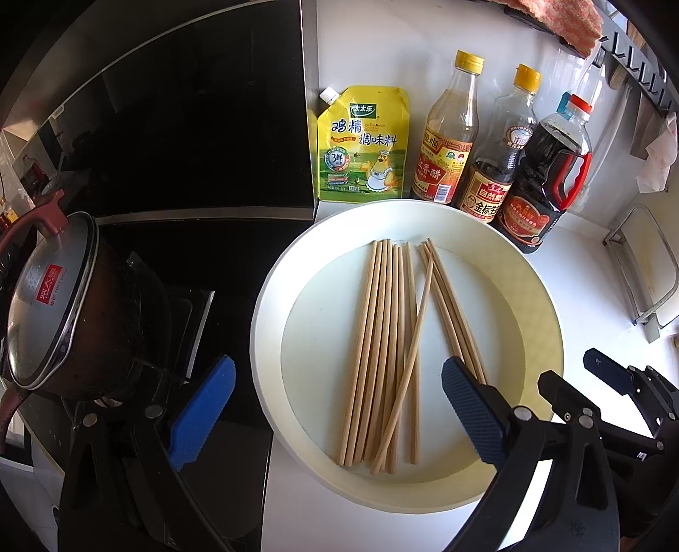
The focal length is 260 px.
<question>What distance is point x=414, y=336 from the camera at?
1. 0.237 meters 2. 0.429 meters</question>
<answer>1. 0.237 meters</answer>
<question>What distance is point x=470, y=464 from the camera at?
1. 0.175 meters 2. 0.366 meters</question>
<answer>1. 0.175 meters</answer>
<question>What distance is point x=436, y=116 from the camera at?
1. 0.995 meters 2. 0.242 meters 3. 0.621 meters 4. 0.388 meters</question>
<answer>2. 0.242 meters</answer>
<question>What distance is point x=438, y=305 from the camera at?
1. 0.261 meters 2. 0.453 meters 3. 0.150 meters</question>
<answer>1. 0.261 meters</answer>
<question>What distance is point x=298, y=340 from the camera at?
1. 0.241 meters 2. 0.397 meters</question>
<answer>1. 0.241 meters</answer>
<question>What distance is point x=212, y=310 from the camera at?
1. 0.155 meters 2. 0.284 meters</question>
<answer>2. 0.284 meters</answer>
